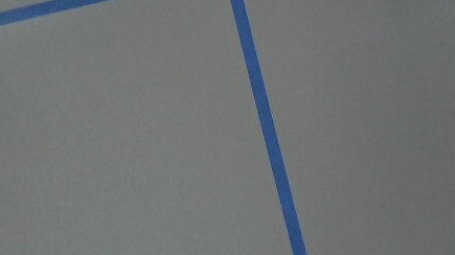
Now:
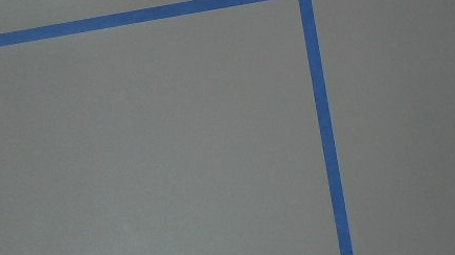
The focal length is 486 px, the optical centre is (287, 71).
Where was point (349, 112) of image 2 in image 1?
[285, 87]
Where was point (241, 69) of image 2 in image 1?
[171, 52]
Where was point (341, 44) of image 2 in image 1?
[271, 19]
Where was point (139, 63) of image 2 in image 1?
[63, 53]
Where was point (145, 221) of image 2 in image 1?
[77, 222]
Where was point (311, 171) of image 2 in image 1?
[251, 151]
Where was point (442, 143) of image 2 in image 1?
[380, 111]
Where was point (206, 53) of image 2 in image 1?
[134, 38]
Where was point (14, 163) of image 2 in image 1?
out of view
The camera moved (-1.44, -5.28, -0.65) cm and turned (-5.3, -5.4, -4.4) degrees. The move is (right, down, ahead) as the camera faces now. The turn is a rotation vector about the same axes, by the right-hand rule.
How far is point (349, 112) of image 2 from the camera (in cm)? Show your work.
Match in image 1: (285, 87)
Lens distortion: small
Without the rotation = (285, 87) rotated by (5.3, 5.4, 4.4) degrees = (331, 44)
Disparity in y = 44 - 112 = -68 px
Pixels from centre = 44 - 71 = -27 px
Depth = (focal length * move down - pixels from centre * move ahead) / disparity = (486 * (-5.28) - (-27) * (-0.65)) / (-68) = (-2566.08 - 17.55) / (-68) = -2583.63 / (-68) = 38.0 cm
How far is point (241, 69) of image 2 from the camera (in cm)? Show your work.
Match in image 1: (171, 52)
Lens distortion: small
Without the rotation = (171, 52) rotated by (5.3, 5.4, 4.4) degrees = (221, 0)
Disparity in y = 0 - 69 = -69 px
Pixels from centre = 0 - 71 = -71 px
Depth = (focal length * move down - pixels from centre * move ahead) / disparity = (486 * (-5.28) - (-71) * (-0.65)) / (-69) = (-2566.08 - 46.15) / (-69) = -2612.23 / (-69) = 37.9 cm
